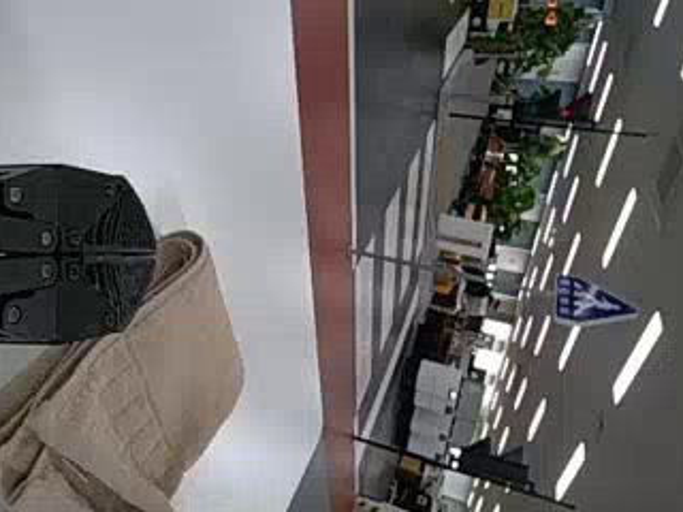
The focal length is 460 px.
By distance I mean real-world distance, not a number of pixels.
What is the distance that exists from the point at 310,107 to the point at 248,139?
2345 millimetres

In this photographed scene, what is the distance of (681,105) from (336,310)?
15.002ft

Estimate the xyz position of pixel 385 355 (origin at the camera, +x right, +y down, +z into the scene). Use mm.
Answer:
(592, 1379, 6494)

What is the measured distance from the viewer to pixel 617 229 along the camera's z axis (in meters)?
6.70

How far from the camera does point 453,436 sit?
31.693 feet

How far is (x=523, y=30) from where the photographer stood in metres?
8.28

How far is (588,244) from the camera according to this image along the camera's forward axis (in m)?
8.34

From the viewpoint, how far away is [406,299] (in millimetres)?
7229

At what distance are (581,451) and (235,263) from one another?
6.90m

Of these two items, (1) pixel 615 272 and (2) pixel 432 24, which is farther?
(1) pixel 615 272

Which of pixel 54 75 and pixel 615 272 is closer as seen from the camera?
pixel 54 75

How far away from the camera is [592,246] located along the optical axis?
8079mm

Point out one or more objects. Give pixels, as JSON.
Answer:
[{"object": "towel", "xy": [178, 361]}]

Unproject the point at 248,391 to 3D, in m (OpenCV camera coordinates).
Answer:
(-0.119, 0.173, 0.582)

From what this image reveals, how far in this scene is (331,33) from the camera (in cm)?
273.1

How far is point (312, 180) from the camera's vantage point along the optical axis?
2934 mm

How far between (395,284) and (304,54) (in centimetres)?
403.4

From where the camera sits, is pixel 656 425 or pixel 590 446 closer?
pixel 656 425
